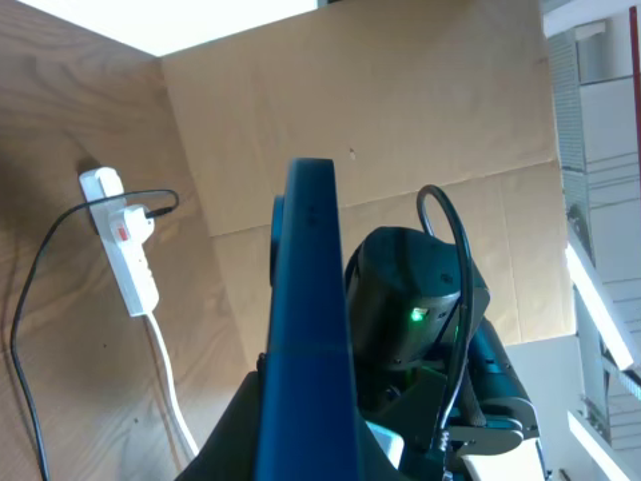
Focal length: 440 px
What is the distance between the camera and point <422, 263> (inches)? 9.3 inches
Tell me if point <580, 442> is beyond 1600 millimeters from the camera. yes
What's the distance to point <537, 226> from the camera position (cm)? 94.3 centimeters
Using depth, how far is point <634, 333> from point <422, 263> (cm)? 371.2 centimeters
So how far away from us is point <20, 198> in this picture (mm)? 425 millimeters
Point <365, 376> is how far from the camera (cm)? 24.2 centimeters
